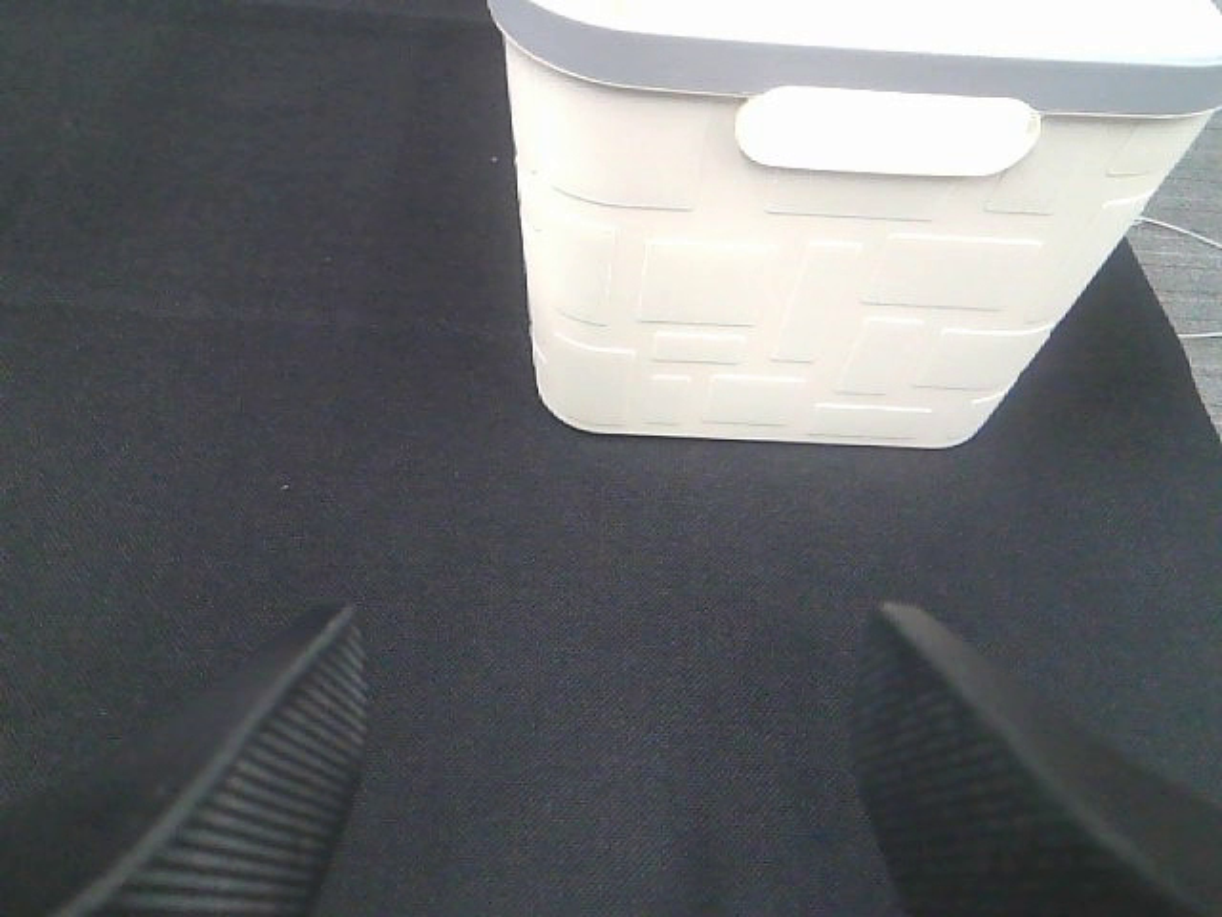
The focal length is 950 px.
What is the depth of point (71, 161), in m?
0.543
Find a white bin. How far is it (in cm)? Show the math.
Location: (812, 220)
Opposite edges: (524, 223), (1131, 223)
Apparent span = 1131 − 524 = 607 px
True span ≈ 20.7 cm
Depth = focal length × true span / apparent span = 950 × 20.7 / 607 = 32.4 cm
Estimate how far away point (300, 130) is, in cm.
57.5
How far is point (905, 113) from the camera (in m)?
0.284
